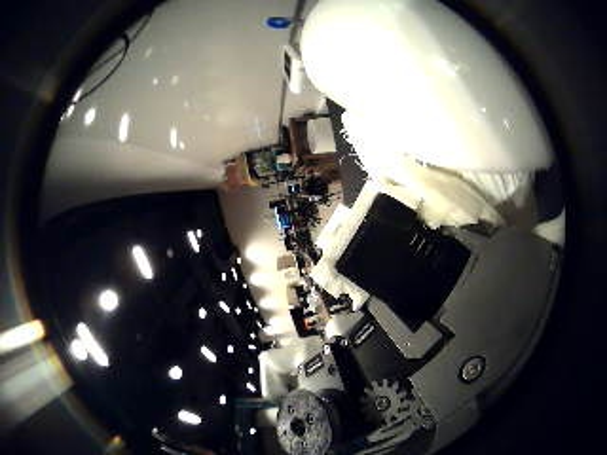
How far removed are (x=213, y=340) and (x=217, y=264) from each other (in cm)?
268.4

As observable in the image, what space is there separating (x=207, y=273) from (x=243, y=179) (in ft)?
12.748

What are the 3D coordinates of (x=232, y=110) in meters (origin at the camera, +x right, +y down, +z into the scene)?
(-0.549, -0.903, 0.862)

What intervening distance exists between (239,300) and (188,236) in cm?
360.0

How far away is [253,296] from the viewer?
652.1cm

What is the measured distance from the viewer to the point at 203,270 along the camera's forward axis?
4041 millimetres

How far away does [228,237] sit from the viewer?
607.0cm

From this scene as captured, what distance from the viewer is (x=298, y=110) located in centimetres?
107.8

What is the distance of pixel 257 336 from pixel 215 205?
644.6 centimetres

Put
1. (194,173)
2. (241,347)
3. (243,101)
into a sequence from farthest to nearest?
(241,347) > (194,173) > (243,101)

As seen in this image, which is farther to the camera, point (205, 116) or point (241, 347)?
point (241, 347)

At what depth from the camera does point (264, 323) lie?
6728mm

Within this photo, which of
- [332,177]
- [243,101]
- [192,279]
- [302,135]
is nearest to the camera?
[243,101]

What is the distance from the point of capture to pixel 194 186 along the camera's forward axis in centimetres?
376.5

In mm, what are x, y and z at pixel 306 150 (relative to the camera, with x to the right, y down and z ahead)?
(37, -681, 1217)

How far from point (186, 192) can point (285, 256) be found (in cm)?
472.4

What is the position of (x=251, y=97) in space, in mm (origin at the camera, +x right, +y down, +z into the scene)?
(-359, -904, 760)

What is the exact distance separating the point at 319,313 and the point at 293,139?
6.296 ft

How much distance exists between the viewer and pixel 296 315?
77.07 inches

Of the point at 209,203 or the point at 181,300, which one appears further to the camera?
the point at 209,203

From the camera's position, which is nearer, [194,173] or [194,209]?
[194,173]

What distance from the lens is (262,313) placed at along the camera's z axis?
21.801 ft

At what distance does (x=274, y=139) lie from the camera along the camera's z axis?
171.3cm
